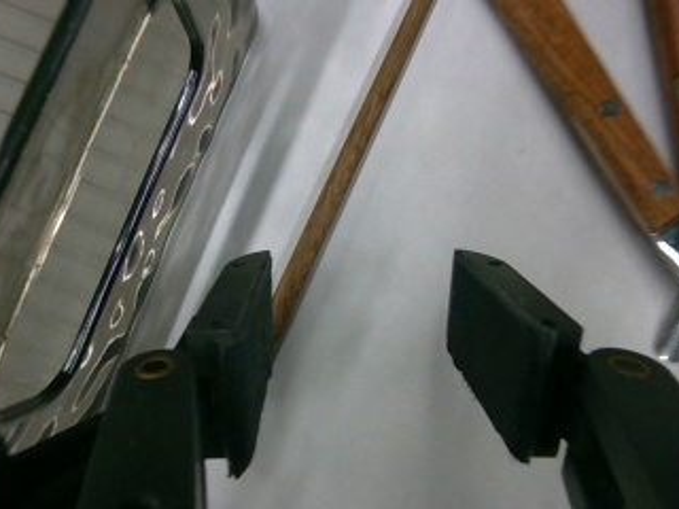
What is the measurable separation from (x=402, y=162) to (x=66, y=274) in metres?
0.105

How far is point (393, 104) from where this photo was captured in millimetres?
143

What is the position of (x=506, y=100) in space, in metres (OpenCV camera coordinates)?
(0.052, -0.048, 0.145)

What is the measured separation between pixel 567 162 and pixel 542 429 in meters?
0.099

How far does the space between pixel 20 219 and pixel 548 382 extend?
0.081m

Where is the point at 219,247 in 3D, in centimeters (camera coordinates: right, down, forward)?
(-3.6, -0.2, 13.7)

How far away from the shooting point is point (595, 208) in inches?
5.71

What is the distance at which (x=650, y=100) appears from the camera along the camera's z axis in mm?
147

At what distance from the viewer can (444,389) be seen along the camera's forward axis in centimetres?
13.9

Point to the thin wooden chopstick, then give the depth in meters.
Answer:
(342, 179), 0.139 meters

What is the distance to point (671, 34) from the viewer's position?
0.139m

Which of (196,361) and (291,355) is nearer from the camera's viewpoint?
(196,361)

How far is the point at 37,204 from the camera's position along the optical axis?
0.065 metres

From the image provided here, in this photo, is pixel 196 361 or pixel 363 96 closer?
pixel 196 361

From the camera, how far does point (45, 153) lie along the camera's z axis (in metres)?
0.063

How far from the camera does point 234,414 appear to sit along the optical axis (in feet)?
0.237

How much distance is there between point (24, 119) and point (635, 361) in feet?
0.301

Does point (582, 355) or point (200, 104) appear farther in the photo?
point (200, 104)
